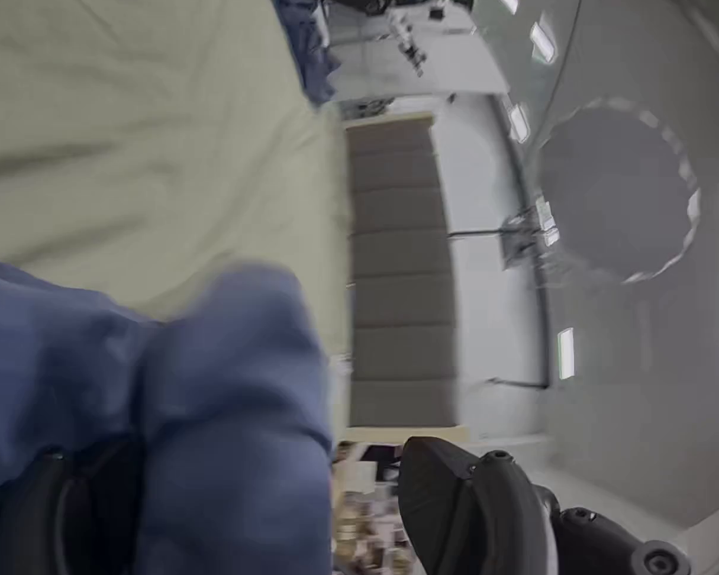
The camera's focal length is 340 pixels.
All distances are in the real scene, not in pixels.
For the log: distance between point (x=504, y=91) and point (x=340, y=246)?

2575 millimeters

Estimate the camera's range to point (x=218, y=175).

241 millimeters

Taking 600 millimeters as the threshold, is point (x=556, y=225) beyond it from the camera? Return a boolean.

true

